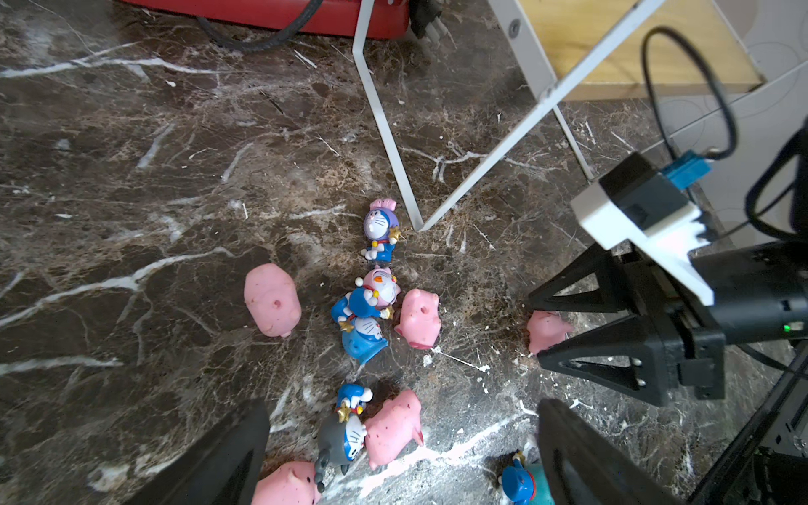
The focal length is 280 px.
[request] In the tool frame, what is the left/right and up/down move toward the grey-hatted figurine at x=343, y=439? Roughly is fine.
[reply] The gripper is lined up with the grey-hatted figurine at x=343, y=439 once it moves 4 cm left and 9 cm down.
[request] How much distance separates the camera from the grey-hatted figurine at x=343, y=439? Roughly is fine.
[reply] The picture puts the grey-hatted figurine at x=343, y=439 at a depth of 17 cm.
[request] gripper to the pig at x=393, y=428 move?? left right up down fwd back
Roughly is fine.
[reply] The end effector reaches the pig at x=393, y=428 with its fingertips after moving 0 cm left, 9 cm down and 5 cm forward.
